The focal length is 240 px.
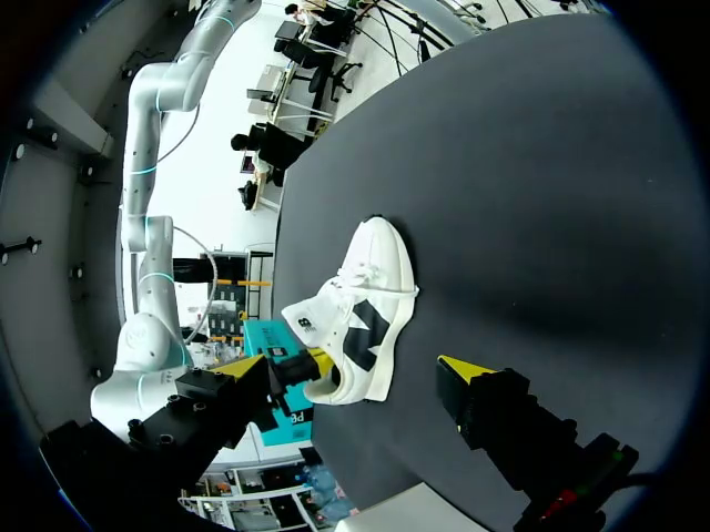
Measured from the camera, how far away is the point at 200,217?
262.7cm

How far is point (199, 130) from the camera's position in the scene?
2.366 m

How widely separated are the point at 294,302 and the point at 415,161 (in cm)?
59.3

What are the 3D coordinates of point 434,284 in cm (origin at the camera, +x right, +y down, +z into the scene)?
(10.1, 1.5, 27.7)

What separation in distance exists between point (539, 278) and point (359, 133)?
45.7cm

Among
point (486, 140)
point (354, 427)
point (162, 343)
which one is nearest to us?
point (486, 140)

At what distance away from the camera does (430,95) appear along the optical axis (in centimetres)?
27.6

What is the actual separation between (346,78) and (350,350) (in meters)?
3.410

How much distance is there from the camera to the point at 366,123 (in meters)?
0.435

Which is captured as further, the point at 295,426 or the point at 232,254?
the point at 232,254

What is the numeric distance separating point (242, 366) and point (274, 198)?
3342 millimetres

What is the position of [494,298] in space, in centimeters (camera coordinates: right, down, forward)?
(14.3, 2.7, 20.5)

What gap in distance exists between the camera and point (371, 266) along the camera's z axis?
284 mm

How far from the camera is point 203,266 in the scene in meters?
2.159

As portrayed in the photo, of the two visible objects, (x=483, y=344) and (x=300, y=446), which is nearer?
(x=483, y=344)

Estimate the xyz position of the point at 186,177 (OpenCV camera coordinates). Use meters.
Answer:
(-2.279, -1.297, 2.439)

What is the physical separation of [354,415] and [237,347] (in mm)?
3093

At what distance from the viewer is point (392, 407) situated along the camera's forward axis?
0.320 metres

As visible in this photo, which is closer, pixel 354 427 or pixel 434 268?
pixel 434 268

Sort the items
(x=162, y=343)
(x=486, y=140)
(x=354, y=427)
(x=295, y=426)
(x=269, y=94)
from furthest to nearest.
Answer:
(x=269, y=94) → (x=295, y=426) → (x=354, y=427) → (x=162, y=343) → (x=486, y=140)

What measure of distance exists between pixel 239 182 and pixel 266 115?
44.59 inches

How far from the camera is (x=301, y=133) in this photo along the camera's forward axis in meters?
3.060

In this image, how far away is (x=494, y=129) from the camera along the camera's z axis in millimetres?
196
